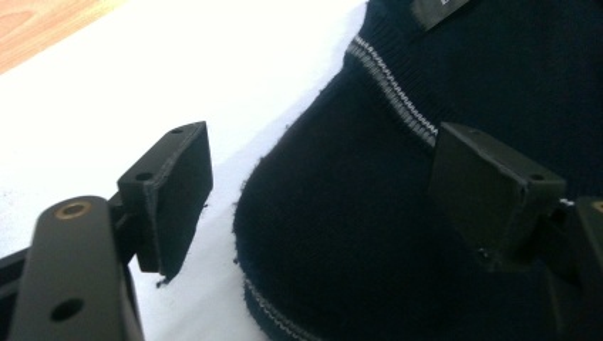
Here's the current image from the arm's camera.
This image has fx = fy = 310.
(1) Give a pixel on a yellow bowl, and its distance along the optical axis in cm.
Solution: yellow bowl not visible
